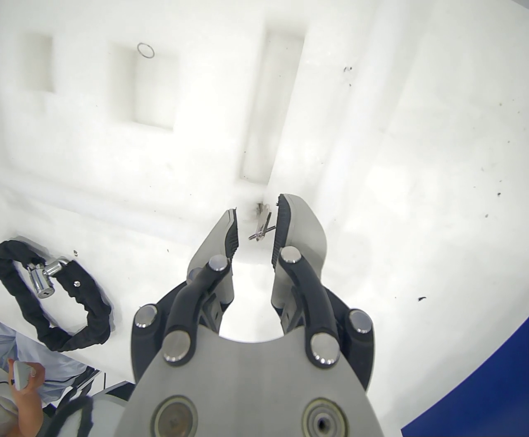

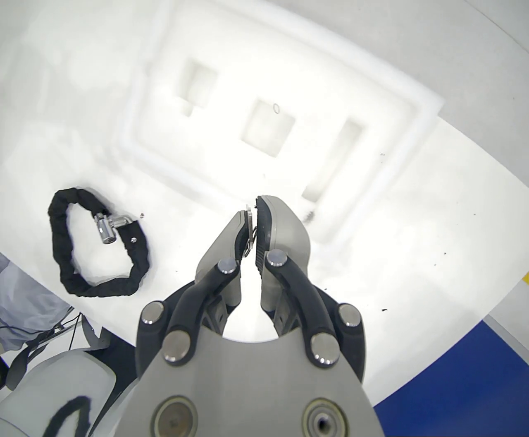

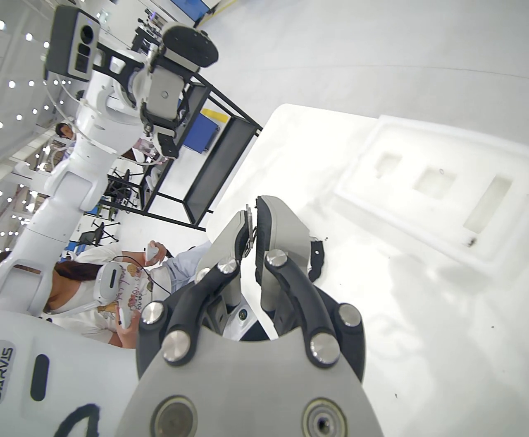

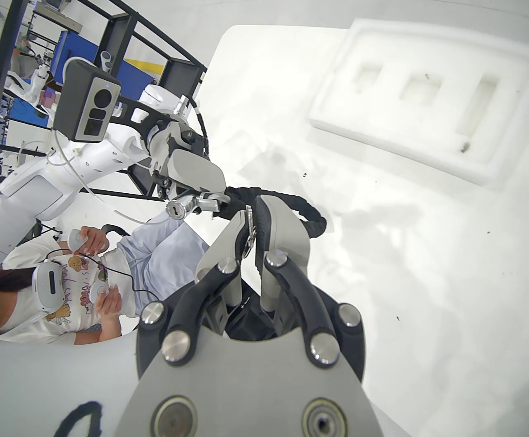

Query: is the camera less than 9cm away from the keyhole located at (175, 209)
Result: nope
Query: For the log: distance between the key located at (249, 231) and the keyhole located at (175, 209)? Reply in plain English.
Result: From the key located at (249, 231) to the keyhole located at (175, 209) it is 7.9cm.
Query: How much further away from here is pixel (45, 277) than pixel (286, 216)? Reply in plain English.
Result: The depth gap between pixel (286, 216) and the farther pixel (45, 277) is 44.9cm.
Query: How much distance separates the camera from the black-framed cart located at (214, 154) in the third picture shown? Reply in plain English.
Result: The distance between the lens and the black-framed cart located at (214, 154) in the third picture shown is 145.9cm.
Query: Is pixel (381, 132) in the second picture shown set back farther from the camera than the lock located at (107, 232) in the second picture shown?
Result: nope
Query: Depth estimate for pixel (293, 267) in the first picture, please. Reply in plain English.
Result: Measured from the camera, pixel (293, 267) in the first picture is 8.0cm away.
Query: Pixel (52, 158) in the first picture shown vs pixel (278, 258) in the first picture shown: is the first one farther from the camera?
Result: yep
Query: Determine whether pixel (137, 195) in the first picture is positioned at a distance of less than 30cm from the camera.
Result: yep
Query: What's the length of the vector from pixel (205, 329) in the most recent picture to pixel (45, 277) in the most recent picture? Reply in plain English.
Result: The distance separating pixel (205, 329) in the most recent picture and pixel (45, 277) in the most recent picture is roughly 82.3cm.
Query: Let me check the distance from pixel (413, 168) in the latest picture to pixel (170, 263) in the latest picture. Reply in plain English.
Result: The Euclidean distance from pixel (413, 168) in the latest picture to pixel (170, 263) in the latest picture measures 78.3cm.
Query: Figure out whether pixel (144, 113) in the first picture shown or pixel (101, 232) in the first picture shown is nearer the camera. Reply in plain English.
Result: Looking at pixel (101, 232) in the first picture shown and pixel (144, 113) in the first picture shown, the camera sits closer to pixel (144, 113) in the first picture shown.
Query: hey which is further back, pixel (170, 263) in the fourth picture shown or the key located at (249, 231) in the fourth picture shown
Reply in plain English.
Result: In terms of distance to the camera, between pixel (170, 263) in the fourth picture shown and the key located at (249, 231) in the fourth picture shown the larger belongs to pixel (170, 263) in the fourth picture shown.
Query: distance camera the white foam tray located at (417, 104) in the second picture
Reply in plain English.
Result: The distance from the camera to the white foam tray located at (417, 104) in the second picture is 18.1cm.
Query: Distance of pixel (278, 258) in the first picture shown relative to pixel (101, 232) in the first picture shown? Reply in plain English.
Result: Pixel (278, 258) in the first picture shown lies at a distance from pixel (101, 232) in the first picture shown of about 22.9cm.
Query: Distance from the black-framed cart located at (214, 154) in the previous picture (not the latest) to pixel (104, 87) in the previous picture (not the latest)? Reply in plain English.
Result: The distance separating pixel (104, 87) in the previous picture (not the latest) and the black-framed cart located at (214, 154) in the previous picture (not the latest) is roughly 117.7cm.
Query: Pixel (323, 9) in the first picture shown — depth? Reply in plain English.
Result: Looking through the camera, pixel (323, 9) in the first picture shown is about 9.6cm away.
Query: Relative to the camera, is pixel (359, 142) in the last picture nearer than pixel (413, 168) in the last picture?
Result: nope
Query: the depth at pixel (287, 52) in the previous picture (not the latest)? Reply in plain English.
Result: Pixel (287, 52) in the previous picture (not the latest) has a depth from the camera of 191.1cm.
